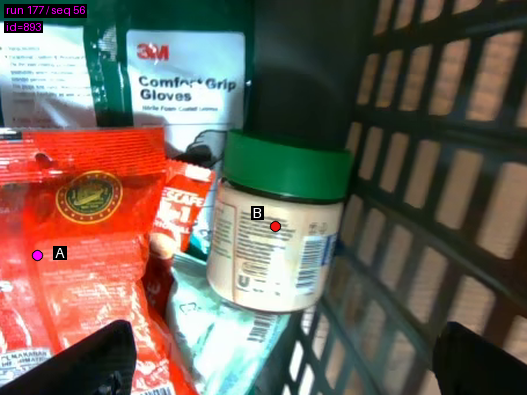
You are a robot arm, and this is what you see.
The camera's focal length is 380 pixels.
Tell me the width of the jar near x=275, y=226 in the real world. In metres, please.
0.06 m
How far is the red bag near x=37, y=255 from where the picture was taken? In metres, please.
0.17 m
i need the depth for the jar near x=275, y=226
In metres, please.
0.18 m
